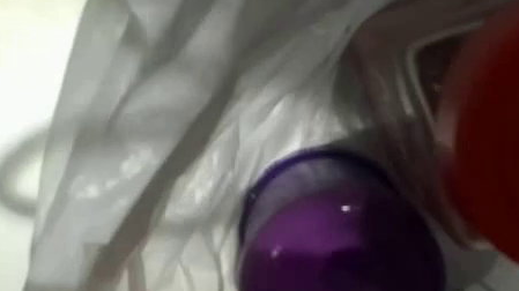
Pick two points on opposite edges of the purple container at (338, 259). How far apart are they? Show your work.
True span ≈ 4.3 cm
Opposite edges: (239, 266), (443, 266)
Span in pixels = 443 - 239 = 204 px
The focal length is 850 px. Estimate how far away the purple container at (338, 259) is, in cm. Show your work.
Depth = focal length × true span / span in pixels = 850 × 4.3 / 204 = 17.9 cm
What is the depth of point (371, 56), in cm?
18.3
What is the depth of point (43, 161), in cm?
22.5
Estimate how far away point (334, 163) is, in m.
0.204
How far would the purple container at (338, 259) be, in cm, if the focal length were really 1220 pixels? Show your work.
Depth = focal length × true span / span in pixels = 1220 × 4.3 / 204 = 25.7 cm
